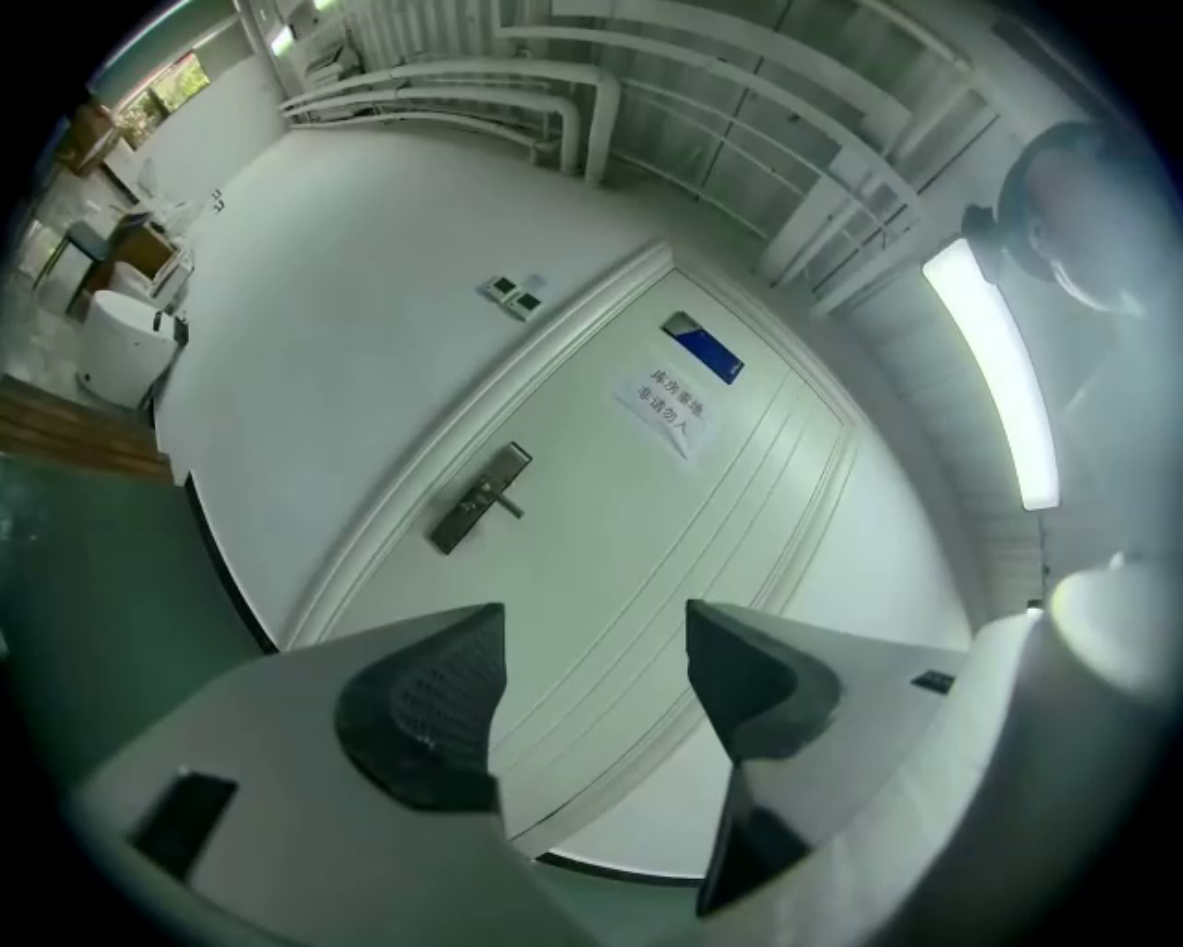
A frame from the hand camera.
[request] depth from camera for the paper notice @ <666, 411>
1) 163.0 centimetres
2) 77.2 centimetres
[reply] 2) 77.2 centimetres
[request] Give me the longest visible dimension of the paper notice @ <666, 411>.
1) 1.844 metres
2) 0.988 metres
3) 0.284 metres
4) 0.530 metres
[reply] 3) 0.284 metres
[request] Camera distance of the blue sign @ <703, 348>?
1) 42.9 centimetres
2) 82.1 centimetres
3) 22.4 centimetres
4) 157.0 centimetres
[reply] 2) 82.1 centimetres
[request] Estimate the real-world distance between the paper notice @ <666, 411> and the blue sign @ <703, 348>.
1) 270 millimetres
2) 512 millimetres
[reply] 1) 270 millimetres
